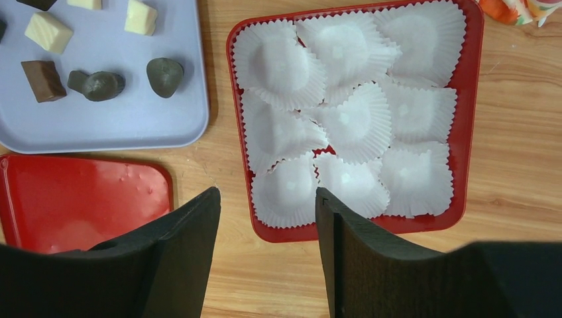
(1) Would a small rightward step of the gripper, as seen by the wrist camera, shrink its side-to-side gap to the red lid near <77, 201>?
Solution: no
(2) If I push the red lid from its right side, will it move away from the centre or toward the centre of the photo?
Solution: away from the centre
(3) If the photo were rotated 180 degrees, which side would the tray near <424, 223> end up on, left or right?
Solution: left
